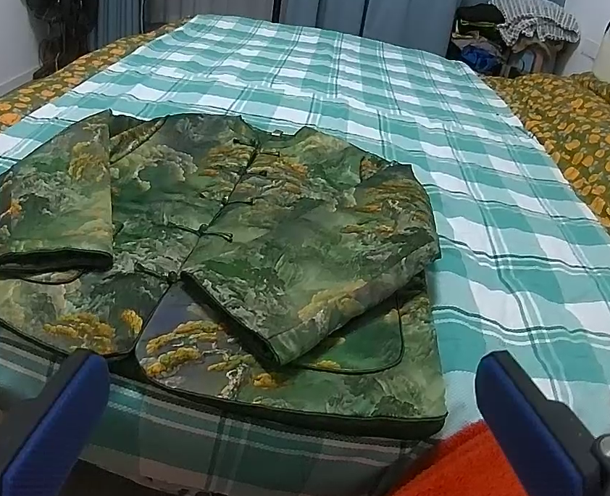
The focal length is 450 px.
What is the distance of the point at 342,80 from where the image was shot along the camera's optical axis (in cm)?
126.9

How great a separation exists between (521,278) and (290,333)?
0.407 meters

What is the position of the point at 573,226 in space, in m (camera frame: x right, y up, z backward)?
(0.530, 0.034, -0.760)

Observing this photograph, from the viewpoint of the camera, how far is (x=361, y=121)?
1023 mm

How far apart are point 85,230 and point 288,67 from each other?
3.350 ft

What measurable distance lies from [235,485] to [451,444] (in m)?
0.218

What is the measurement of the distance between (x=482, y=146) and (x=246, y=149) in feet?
2.086

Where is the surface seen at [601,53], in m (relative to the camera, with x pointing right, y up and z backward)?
(1.329, 0.833, -1.501)

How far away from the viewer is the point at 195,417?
0.368 meters

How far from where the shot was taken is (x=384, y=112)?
111.5cm

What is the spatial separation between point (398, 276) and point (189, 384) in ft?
0.782

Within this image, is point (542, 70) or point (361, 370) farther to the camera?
point (542, 70)

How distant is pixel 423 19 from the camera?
2.296 metres

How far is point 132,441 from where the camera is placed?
38.0 cm

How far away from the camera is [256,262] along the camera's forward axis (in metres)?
0.464

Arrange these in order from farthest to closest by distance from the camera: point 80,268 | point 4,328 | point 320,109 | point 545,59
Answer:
point 545,59, point 320,109, point 80,268, point 4,328

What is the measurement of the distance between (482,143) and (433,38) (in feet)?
5.385

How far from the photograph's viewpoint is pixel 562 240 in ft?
2.340

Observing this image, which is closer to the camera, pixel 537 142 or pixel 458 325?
pixel 458 325

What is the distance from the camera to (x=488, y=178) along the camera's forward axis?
2.910 feet

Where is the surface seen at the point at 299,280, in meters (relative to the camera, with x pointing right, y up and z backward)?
(-0.005, -0.033, -0.449)

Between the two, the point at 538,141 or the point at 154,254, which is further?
the point at 538,141

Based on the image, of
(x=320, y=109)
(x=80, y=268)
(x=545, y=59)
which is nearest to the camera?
(x=80, y=268)
